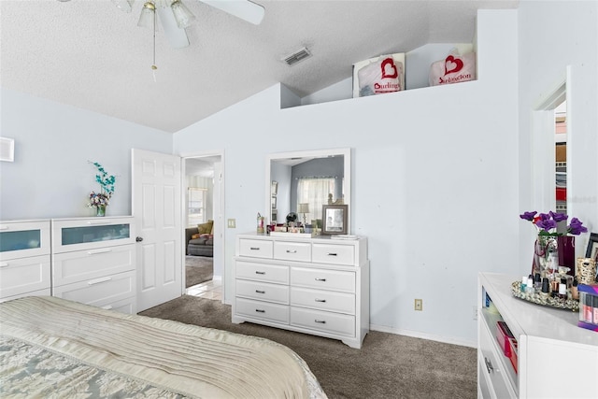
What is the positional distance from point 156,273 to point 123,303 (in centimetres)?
58

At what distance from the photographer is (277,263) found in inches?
113

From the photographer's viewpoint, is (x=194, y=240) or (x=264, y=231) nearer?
(x=264, y=231)

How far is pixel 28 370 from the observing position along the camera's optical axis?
107 cm

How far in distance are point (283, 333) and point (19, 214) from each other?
2.59 m

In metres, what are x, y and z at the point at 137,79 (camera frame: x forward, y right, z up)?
(2.76, -1.52, 1.13)

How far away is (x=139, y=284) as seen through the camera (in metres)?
3.41

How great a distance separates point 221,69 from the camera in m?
2.91

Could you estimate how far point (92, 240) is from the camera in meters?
2.86

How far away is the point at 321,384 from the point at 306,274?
922mm

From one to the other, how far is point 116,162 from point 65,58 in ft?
4.24

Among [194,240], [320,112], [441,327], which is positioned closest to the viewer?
[441,327]

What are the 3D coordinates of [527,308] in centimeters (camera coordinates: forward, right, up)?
(111, 87, -42)

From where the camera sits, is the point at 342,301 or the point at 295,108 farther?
the point at 295,108

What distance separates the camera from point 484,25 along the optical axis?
2529mm

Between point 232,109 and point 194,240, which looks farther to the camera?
point 194,240

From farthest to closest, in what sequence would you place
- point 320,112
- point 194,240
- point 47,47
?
point 194,240 > point 320,112 > point 47,47

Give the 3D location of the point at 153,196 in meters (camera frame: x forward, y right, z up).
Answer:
(3.61, -1.80, 0.03)

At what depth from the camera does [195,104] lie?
3434 millimetres

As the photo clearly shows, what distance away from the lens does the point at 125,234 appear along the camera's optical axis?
3.18 m

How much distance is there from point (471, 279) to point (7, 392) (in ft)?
9.69

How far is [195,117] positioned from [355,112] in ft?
6.74

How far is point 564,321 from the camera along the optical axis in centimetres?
98
